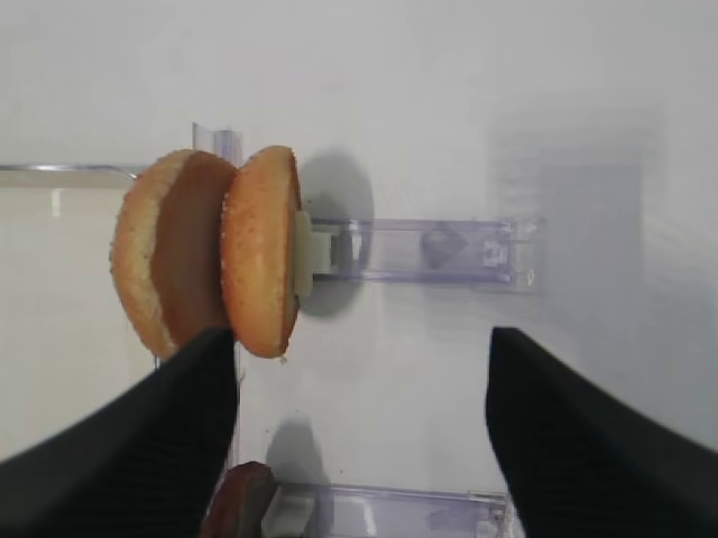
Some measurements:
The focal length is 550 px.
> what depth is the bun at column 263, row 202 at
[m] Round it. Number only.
0.21
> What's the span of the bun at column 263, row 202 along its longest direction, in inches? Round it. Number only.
3
